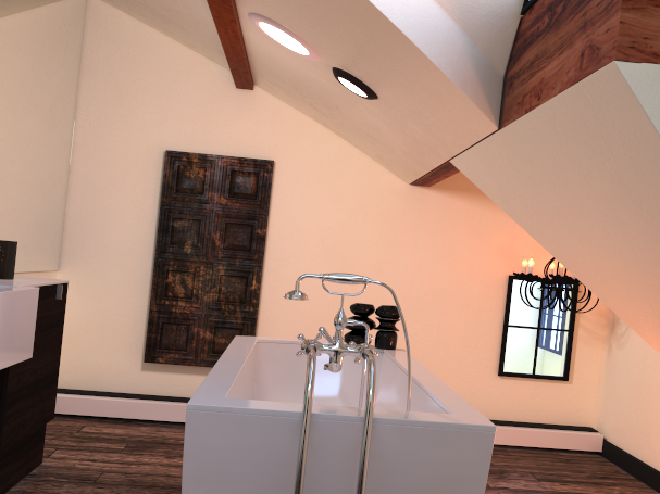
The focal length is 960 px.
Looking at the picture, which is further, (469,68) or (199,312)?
(199,312)

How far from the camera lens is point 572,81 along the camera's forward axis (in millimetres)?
2490

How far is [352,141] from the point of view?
581cm

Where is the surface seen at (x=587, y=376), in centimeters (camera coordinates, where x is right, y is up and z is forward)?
(163, -82, 598)

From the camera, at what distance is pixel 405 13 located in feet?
10.0

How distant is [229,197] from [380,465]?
139 inches

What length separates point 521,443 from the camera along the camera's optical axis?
5.73m

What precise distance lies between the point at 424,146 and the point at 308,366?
2227 mm

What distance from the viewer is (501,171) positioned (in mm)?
3646

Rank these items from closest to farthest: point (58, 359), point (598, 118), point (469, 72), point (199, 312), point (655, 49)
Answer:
point (655, 49) → point (598, 118) → point (469, 72) → point (58, 359) → point (199, 312)

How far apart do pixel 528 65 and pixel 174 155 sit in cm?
322

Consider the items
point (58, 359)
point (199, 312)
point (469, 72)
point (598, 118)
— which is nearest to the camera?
point (598, 118)

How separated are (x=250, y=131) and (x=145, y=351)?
147 cm

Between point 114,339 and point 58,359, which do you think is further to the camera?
point 114,339

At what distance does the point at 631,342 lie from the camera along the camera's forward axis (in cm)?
552

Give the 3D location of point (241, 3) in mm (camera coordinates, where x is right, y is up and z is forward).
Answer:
(-358, 996, 4003)

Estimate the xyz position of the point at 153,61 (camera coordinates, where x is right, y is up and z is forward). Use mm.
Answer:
(-1059, 1119, 5916)

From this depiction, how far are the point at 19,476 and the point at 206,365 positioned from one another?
1.84 meters

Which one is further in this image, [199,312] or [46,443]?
[199,312]

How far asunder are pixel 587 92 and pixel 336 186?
11.7 ft

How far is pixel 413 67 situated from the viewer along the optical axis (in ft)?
11.0

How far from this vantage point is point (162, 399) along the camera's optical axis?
5.76m

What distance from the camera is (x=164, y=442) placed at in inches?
203
